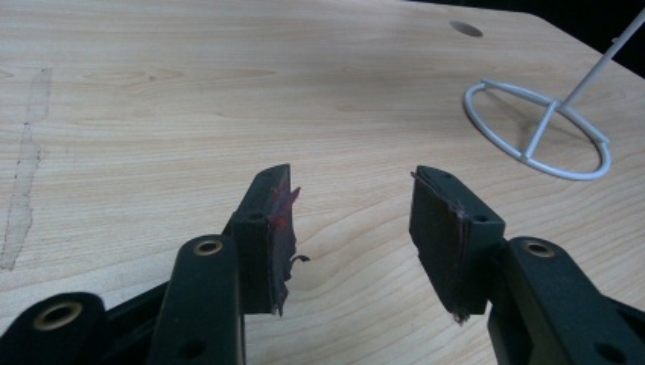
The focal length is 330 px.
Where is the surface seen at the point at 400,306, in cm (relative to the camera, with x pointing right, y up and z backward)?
(3.7, -5.9, -15.7)

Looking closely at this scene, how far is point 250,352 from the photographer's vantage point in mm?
130

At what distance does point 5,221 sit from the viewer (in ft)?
0.47

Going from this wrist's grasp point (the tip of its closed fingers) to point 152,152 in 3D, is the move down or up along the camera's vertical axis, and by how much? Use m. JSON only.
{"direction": "up", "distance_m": 0.025}

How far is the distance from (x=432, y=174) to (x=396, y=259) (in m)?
0.09

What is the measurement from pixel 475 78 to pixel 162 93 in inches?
12.19

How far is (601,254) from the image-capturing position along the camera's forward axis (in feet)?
0.70

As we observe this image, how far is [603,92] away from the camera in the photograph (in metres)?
0.42

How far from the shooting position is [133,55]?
24.8cm

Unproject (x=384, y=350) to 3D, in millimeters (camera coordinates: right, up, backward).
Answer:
(26, -72, -142)

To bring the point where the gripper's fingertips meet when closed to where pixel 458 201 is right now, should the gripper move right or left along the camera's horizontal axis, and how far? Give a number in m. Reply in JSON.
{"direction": "right", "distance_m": 0.025}

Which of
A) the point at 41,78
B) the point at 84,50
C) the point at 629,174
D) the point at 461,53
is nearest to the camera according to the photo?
the point at 41,78

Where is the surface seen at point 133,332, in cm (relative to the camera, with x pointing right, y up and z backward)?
(-3.6, -2.8, -6.2)

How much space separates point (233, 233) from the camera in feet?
0.24

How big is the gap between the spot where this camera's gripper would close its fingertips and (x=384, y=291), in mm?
69

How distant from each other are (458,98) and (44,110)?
0.32m

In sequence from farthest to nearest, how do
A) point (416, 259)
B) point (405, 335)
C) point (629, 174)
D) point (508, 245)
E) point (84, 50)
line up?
1. point (629, 174)
2. point (84, 50)
3. point (416, 259)
4. point (405, 335)
5. point (508, 245)

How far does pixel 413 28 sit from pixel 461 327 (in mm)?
379

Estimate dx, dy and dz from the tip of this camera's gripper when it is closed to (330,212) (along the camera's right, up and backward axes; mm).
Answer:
(-5, -9, -74)

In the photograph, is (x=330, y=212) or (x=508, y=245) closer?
(x=508, y=245)

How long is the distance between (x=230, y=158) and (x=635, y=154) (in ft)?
1.24

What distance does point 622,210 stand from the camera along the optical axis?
0.25 metres

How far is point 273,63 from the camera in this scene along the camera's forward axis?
0.934 feet

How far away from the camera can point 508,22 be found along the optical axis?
54.2cm

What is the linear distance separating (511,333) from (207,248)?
0.07 meters

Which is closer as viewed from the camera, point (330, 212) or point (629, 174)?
point (330, 212)

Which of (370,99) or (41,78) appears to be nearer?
(41,78)
